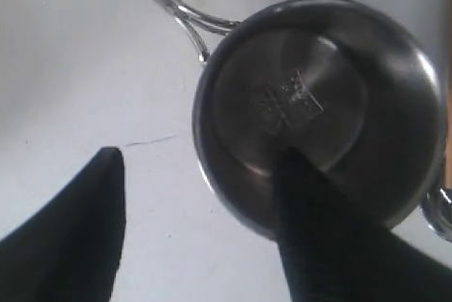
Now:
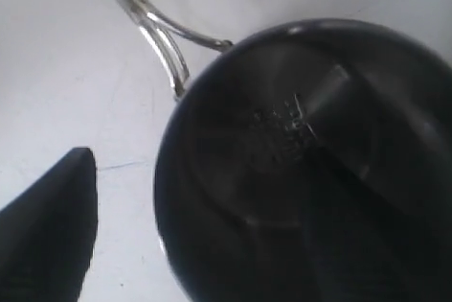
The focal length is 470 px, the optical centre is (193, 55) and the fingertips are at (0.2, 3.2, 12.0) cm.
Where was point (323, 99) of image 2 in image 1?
[320, 71]
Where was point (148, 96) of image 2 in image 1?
[180, 82]
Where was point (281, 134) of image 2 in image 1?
[289, 104]
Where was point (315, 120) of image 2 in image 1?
[315, 89]
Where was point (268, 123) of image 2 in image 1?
[278, 96]
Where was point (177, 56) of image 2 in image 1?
[202, 39]
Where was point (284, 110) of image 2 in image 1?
[291, 84]
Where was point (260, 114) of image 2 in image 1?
[271, 89]
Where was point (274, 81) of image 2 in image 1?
[280, 61]
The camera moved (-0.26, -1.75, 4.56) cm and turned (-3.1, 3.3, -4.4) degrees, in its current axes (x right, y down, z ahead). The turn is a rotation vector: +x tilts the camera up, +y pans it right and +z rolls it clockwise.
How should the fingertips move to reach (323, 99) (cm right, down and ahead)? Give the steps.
Same point in image 1: (320, 71)
Lens distortion: small
Corrected for the turn = (320, 71) rotated by (3.1, -3.3, 4.4) degrees = (291, 54)
Disparity in y = 54 - 99 = -45 px
Pixels from centre = 54 - 55 = -1 px
Depth = (focal length * move down - pixels from centre * move ahead) / disparity = (470 * (-1.75) - (-1) * 4.56) / (-45) = (-822.5 - (-4.56)) / (-45) = -817.94 / (-45) = 18.2 cm
Right of the camera = (x - centre x) * depth / focal length = (323 - 193) * 18.2 / 470 = 5.0 cm
Down from the camera = (y - centre y) * depth / focal length = (99 - 55) * 18.2 / 470 = 1.7 cm
From the fingertips = (right, down, depth) - fingertips = (5.0, 1.7, 18.2) - (0.2, 3.2, 12.0) = (4.8, -1.5, 6.2) cm
Between the fingers? no
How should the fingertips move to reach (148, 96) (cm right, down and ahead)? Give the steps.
Same point in image 1: (180, 82)
Lens distortion: small
Corrected for the turn = (180, 82) rotated by (3.1, -3.3, 4.4) degrees = (152, 54)
Disparity in y = 54 - 96 = -42 px
Pixels from centre = 54 - 55 = -1 px
Depth = (focal length * move down - pixels from centre * move ahead) / disparity = (470 * (-1.75) - (-1) * 4.56) / (-42) = (-822.5 - (-4.56)) / (-42) = -817.94 / (-42) = 19.5 cm
Right of the camera = (x - centre x) * depth / focal length = (148 - 193) * 19.5 / 470 = -1.9 cm
Down from the camera = (y - centre y) * depth / focal length = (96 - 55) * 19.5 / 470 = 1.7 cm
From the fingertips = (right, down, depth) - fingertips = (-1.9, 1.7, 19.5) - (0.2, 3.2, 12.0) = (-2.1, -1.5, 7.5) cm
Between the fingers? no
